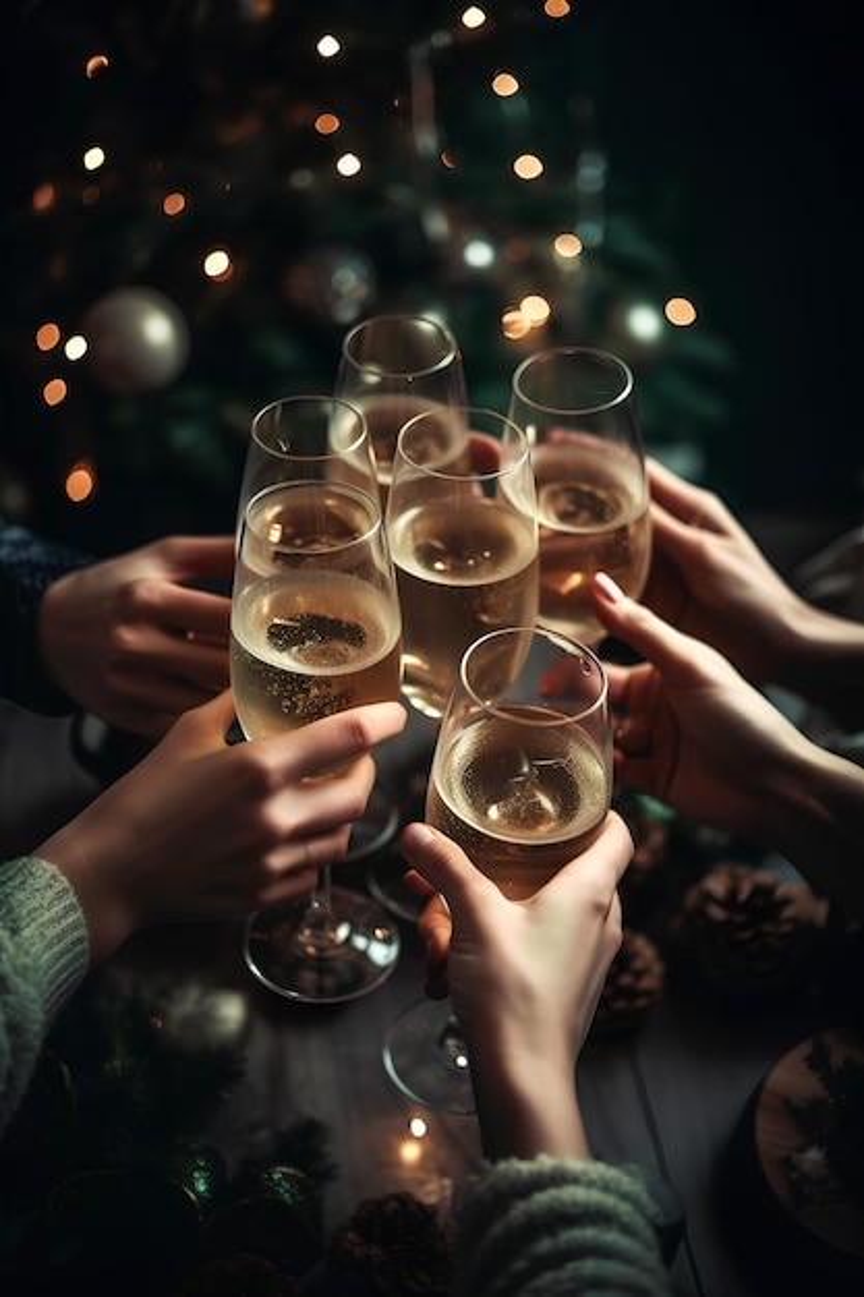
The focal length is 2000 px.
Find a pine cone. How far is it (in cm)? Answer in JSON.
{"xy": [749, 929], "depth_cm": 96.6}
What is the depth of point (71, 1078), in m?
0.892
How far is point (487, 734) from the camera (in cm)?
85.0
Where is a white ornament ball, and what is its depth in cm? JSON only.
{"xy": [135, 340], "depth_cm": 133.7}
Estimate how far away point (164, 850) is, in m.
0.890
